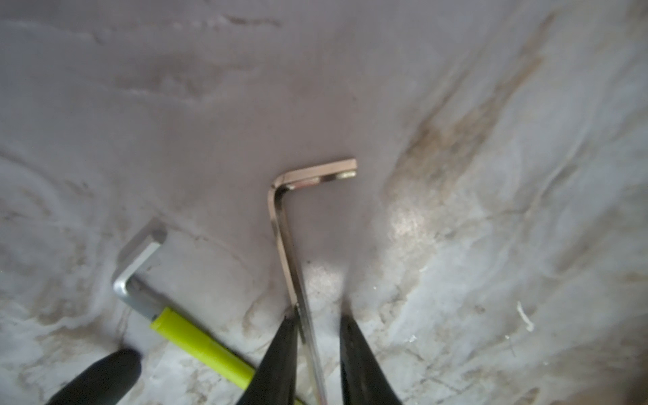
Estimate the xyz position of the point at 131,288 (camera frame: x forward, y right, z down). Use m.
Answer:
(0.086, -0.071, 0.031)

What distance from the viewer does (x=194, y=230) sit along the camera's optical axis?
79 mm

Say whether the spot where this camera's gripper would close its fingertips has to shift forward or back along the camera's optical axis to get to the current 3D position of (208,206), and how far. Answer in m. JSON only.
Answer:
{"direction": "back", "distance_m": 0.020}

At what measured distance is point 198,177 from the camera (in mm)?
72

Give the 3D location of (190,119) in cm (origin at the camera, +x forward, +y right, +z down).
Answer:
(6.5, -3.7, -2.2)

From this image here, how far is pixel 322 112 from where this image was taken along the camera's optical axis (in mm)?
63

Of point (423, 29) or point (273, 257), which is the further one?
point (273, 257)

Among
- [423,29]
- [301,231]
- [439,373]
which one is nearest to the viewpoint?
[423,29]

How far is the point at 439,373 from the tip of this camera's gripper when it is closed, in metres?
0.061

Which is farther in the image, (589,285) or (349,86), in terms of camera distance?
(589,285)

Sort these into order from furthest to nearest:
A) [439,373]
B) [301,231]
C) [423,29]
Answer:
[439,373] → [301,231] → [423,29]

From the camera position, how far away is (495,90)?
0.060m

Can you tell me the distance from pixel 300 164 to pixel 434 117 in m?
0.040

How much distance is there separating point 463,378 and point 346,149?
116mm

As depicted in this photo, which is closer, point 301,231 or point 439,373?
point 301,231

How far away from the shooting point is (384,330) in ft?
0.313

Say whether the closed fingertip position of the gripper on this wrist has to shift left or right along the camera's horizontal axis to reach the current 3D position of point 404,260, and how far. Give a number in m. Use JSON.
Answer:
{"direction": "right", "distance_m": 0.030}

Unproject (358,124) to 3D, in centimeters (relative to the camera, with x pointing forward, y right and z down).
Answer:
(6.4, 1.1, -2.0)

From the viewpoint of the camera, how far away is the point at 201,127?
6.6cm

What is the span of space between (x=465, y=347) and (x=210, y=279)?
0.362 feet

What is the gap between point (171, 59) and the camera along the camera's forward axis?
59 millimetres

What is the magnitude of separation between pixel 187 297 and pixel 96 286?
0.036 metres

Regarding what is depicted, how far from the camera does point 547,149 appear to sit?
6.5 cm

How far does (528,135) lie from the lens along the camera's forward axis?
6.4 centimetres

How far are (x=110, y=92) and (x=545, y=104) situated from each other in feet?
0.388

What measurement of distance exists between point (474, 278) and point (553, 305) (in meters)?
0.035

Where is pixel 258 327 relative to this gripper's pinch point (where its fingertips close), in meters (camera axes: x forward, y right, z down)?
(0.002, -0.027, 0.000)
